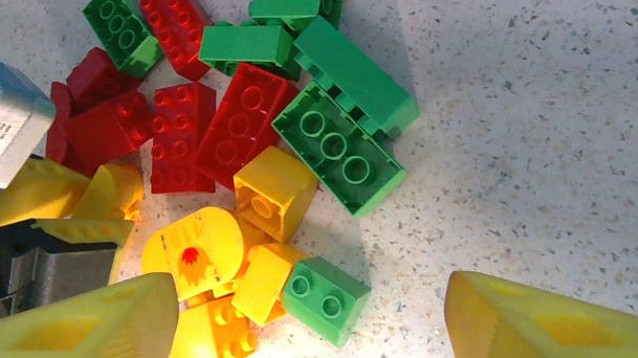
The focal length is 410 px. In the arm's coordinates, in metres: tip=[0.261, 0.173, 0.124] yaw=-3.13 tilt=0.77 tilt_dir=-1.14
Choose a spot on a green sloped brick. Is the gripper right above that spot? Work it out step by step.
Green sloped brick: at (264, 47)
Where the gripper would land: (397, 263)
Gap right in the picture ≈ -0.055 m
Gap up in the picture ≈ 0.108 m
Picture right, in the arm's axes = (cos(yaw), sin(yaw)) = (cos(-3.13), sin(-3.13)) = (-1.000, -0.012)
Picture up, in the arm's axes = (-sin(yaw), cos(yaw)) = (0.012, -1.000)
Move = gap right × picture right + gap up × picture up = -0.055 × (-1.000, -0.012) + 0.108 × (0.012, -1.000) = (0.056, -0.107) m
New position = tip + move = (0.261, 0.173) + (0.056, -0.107) = (0.317, 0.066) m
Length of the move = √(0.056² + (-0.107)²) = 0.121 m
Lined up (within 0.02 m)? 0.121 ≥ 0.02, so no
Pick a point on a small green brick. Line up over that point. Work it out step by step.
Small green brick: at (322, 296)
Where the gripper would land: (397, 263)
Gap right in the picture ≈ -0.029 m
Gap up in the picture ≈ -0.013 m
Picture right, in the arm's axes = (cos(yaw), sin(yaw)) = (cos(-3.13), sin(-3.13)) = (-1.000, -0.012)
Picture up, in the arm's axes = (-sin(yaw), cos(yaw)) = (0.012, -1.000)
Move = gap right × picture right + gap up × picture up = -0.029 × (-1.000, -0.012) + (-0.013) × (0.012, -1.000) = (0.029, 0.013) m
New position = tip + move = (0.261, 0.173) + (0.029, 0.013) = (0.290, 0.186) m
Length of the move = √(0.029² + 0.013²) = 0.032 m
Lined up already (within 0.02 m)? 0.032 ≥ 0.02, so no
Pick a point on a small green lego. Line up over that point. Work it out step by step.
Small green lego: at (364, 90)
Where the gripper would land: (397, 263)
Gap right in the picture ≈ -0.005 m
Gap up in the picture ≈ 0.077 m
Picture right, in the arm's axes = (cos(yaw), sin(yaw)) = (cos(-3.13), sin(-3.13)) = (-1.000, -0.012)
Picture up, in the arm's axes = (-sin(yaw), cos(yaw)) = (0.012, -1.000)
Move = gap right × picture right + gap up × picture up = -0.005 × (-1.000, -0.012) + 0.077 × (0.012, -1.000) = (0.006, -0.077) m
New position = tip + move = (0.261, 0.173) + (0.006, -0.077) = (0.267, 0.096) m
Length of the move = √(0.006² + (-0.077)²) = 0.077 m
Lined up already (within 0.02 m)? 0.077 ≥ 0.02, so no
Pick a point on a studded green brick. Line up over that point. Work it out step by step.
Studded green brick: at (359, 173)
Where the gripper would land: (397, 263)
Gap right in the picture ≈ -0.013 m
Gap up in the picture ≈ 0.042 m
Picture right, in the arm's axes = (cos(yaw), sin(yaw)) = (cos(-3.13), sin(-3.13)) = (-1.000, -0.012)
Picture up, in the arm's axes = (-sin(yaw), cos(yaw)) = (0.012, -1.000)
Move = gap right × picture right + gap up × picture up = -0.013 × (-1.000, -0.012) + 0.042 × (0.012, -1.000) = (0.014, -0.042) m
New position = tip + move = (0.261, 0.173) + (0.014, -0.042) = (0.275, 0.131) m
Length of the move = √(0.014² + (-0.042)²) = 0.044 m
Lined up already (within 0.02 m)? 0.044 ≥ 0.02, so no
